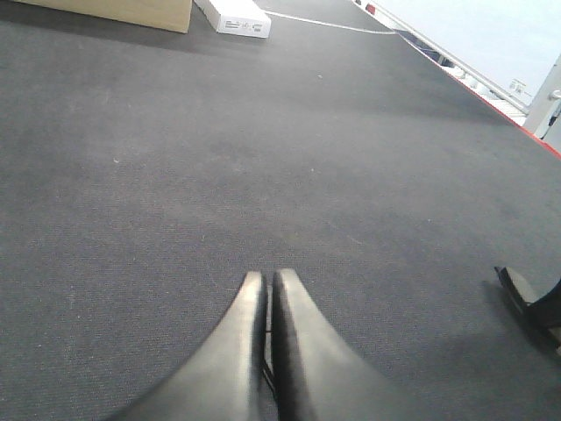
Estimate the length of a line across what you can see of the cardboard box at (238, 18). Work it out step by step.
Real span ≈ 15.5 cm
Edge pixels: (208, 18), (269, 18)
Apparent span = 269 − 208 = 61 px
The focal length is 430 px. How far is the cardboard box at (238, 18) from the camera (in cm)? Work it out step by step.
Depth = focal length × real span ÷ apparent span = 430 × 15.5 ÷ 61 = 109.3 cm
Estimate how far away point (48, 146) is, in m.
0.537
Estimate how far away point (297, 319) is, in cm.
8.9
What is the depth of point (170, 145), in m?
0.607
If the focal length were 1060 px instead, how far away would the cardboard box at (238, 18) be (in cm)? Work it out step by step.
Depth = focal length × real span ÷ apparent span = 1060 × 15.5 ÷ 61 = 269.3 cm
